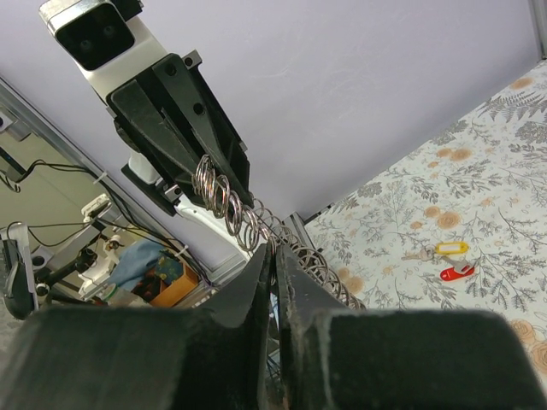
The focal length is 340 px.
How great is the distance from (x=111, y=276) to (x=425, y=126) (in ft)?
3.296

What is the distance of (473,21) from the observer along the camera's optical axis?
0.746 meters

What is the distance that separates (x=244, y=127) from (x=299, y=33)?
0.228 meters

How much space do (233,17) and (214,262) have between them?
59.1cm

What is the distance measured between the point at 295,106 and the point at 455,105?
41.2 cm

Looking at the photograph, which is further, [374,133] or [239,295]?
[374,133]

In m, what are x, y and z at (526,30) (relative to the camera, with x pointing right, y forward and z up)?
(0.583, 0.775, 0.418)

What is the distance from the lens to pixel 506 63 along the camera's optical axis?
31.60 inches

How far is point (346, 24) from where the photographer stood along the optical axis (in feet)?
2.305

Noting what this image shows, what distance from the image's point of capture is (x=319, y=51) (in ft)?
2.354

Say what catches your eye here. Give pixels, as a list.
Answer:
- keyring chain (246, 221)

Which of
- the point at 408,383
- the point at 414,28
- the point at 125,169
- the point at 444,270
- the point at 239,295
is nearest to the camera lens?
the point at 408,383

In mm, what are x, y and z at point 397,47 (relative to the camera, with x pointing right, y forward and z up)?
(269, 741, 361)

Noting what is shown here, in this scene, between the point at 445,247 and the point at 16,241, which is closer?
the point at 445,247

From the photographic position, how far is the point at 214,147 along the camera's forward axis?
0.728ft

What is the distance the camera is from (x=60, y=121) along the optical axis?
27.16 inches

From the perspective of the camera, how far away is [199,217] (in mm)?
582

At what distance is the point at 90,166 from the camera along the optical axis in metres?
0.726
